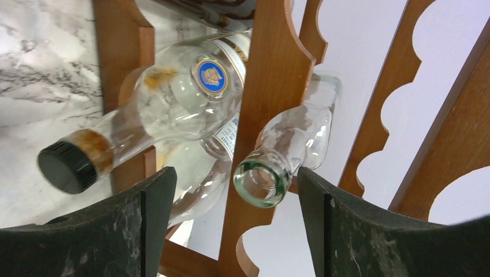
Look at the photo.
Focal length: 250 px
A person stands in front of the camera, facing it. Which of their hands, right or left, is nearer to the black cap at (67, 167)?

right

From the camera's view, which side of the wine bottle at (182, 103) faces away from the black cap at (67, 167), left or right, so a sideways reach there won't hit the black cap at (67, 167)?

right

